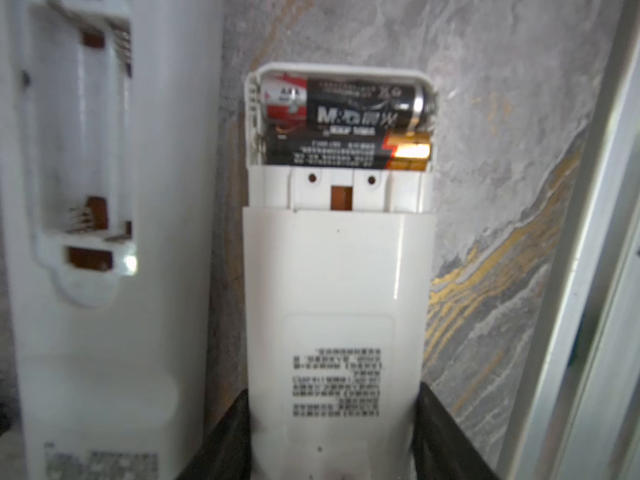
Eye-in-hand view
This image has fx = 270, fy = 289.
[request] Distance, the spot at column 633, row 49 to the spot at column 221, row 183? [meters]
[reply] 0.131 meters
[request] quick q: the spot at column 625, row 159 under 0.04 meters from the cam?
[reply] No
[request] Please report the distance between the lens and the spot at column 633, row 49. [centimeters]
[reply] 7.9 centimeters
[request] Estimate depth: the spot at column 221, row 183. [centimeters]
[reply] 8.5 centimeters
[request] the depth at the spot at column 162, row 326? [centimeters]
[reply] 7.2 centimeters
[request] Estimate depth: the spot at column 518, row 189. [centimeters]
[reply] 8.5 centimeters
